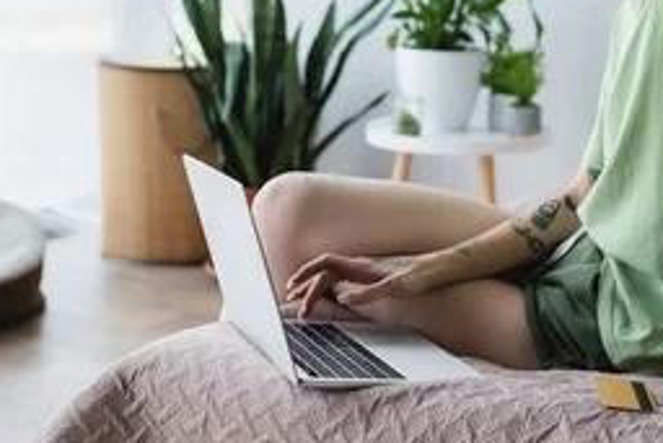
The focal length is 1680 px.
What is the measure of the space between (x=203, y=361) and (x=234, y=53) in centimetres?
214

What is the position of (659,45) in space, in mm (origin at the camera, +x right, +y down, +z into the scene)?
(333, -179, 1695)

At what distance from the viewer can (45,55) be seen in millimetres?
4277

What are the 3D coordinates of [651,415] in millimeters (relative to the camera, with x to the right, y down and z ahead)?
(291, 176, 1534)

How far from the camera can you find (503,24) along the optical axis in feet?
11.6

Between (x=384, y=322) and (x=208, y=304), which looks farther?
(x=208, y=304)

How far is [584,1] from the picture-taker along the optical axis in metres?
3.80

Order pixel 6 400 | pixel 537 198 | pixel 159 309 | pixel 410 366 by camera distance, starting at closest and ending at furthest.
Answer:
pixel 410 366
pixel 537 198
pixel 6 400
pixel 159 309

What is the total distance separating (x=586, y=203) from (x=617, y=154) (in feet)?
0.27

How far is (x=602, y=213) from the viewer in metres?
1.82

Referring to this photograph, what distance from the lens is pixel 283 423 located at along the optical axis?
1.62 metres

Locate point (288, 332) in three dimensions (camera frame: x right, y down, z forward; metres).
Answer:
(-0.04, 0.12, 1.80)

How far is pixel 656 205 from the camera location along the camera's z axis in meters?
1.74

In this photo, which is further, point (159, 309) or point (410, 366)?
point (159, 309)

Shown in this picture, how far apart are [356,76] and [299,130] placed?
17.5 inches

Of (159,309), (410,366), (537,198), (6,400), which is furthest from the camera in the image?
(159,309)

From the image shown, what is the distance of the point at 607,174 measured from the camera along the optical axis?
1.80m

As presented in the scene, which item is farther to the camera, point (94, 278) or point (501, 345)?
point (94, 278)

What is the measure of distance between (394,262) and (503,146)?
161 centimetres

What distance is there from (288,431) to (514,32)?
246cm

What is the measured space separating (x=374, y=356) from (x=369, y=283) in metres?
0.17

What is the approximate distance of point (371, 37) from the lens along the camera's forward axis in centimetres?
415

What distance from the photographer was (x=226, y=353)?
5.67ft
